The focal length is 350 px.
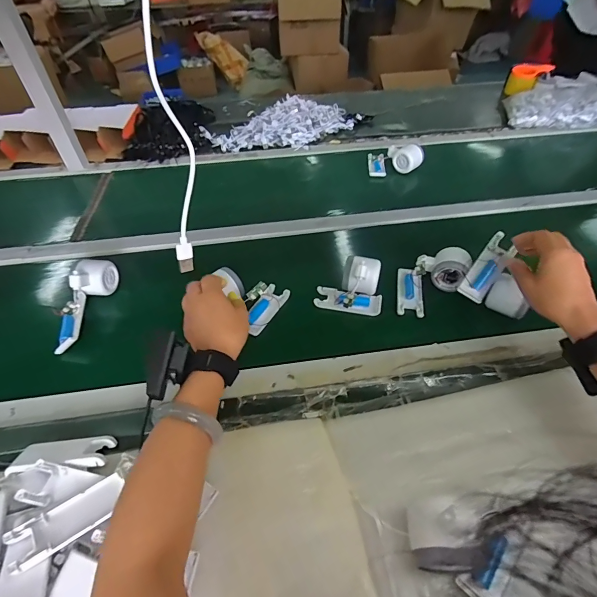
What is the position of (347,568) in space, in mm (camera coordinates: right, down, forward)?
(47, 258, 339)

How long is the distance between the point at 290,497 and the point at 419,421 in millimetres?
179

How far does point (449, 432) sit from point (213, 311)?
319mm

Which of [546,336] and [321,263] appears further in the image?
[321,263]

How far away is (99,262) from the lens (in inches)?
23.22

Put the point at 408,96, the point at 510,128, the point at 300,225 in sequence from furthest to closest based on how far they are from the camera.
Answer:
the point at 408,96 → the point at 510,128 → the point at 300,225

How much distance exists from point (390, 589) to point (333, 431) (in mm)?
151

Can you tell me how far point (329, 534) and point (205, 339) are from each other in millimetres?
241

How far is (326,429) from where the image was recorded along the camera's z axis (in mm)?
425

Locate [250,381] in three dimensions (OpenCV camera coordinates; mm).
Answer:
(-65, 111, 479)

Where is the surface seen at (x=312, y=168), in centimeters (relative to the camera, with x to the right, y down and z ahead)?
(3.7, -33.3, 90.7)

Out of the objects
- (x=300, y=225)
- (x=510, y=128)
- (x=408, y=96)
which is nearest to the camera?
(x=300, y=225)

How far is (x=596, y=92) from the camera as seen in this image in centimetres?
100.7

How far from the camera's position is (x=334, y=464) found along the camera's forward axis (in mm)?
396

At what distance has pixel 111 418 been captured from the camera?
437 mm

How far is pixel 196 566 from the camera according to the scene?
1.073 feet

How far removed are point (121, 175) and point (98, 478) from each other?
75.4 centimetres

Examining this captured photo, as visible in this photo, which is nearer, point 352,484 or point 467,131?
point 352,484

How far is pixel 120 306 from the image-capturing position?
61.8 cm

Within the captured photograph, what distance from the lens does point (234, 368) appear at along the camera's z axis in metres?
0.406

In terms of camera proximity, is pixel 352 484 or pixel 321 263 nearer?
pixel 352 484

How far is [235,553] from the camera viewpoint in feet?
1.124

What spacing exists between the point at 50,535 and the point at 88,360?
0.931 feet
